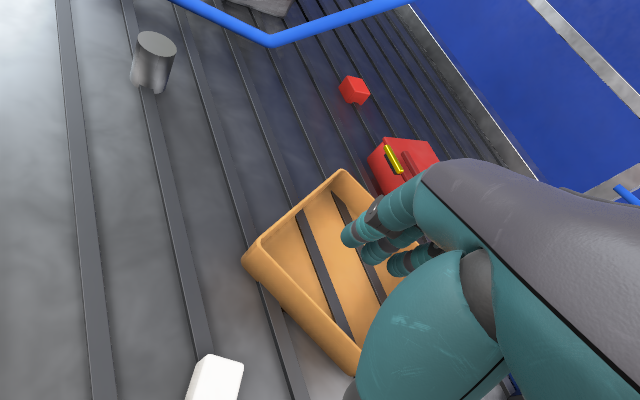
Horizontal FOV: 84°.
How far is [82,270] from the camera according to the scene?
1.002 feet

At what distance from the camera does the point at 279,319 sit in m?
0.375

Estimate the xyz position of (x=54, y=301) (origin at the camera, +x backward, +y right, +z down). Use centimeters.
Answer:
(-29.0, -21.5, 8.2)

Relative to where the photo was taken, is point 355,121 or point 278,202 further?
point 355,121

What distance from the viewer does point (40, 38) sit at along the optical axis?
0.422 m

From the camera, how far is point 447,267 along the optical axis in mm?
81

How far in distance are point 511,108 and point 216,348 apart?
2.391 meters

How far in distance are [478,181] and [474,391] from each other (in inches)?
2.00

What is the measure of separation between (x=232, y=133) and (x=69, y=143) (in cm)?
19.5

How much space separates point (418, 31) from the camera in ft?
3.854

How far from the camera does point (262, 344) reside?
1.180 ft

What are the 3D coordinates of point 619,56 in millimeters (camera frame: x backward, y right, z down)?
(-1808, 1513, -725)

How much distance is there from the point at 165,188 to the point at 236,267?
0.116 m

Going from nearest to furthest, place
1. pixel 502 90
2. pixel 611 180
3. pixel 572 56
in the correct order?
pixel 611 180, pixel 572 56, pixel 502 90

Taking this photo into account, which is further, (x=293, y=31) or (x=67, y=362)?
(x=293, y=31)

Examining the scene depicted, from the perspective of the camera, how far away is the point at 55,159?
35.3cm

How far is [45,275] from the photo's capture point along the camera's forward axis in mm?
297

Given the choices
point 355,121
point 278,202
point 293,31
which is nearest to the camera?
point 278,202

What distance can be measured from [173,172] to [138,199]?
55 mm

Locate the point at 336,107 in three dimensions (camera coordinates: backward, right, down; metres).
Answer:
(-0.687, 0.032, -0.177)

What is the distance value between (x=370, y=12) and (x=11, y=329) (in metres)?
0.592

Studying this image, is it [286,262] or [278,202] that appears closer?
[286,262]

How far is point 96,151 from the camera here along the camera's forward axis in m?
0.380
